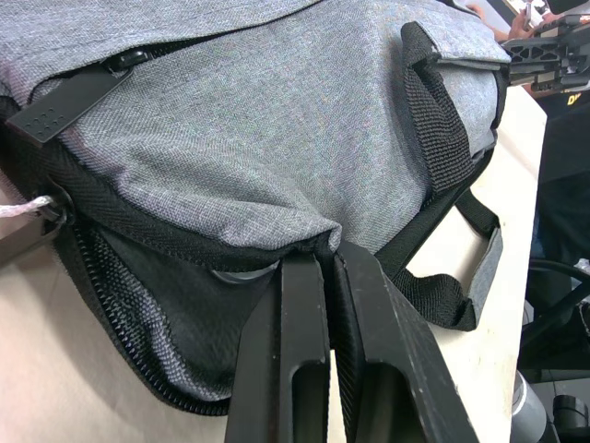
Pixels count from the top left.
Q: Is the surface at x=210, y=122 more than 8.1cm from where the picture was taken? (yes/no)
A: yes
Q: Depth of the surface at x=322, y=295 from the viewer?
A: 7.0cm
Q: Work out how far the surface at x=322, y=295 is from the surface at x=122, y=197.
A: 5.1cm
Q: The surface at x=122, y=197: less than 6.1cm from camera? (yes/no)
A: no
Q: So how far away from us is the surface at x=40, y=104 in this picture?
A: 8.3cm
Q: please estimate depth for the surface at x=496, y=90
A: 19.4cm
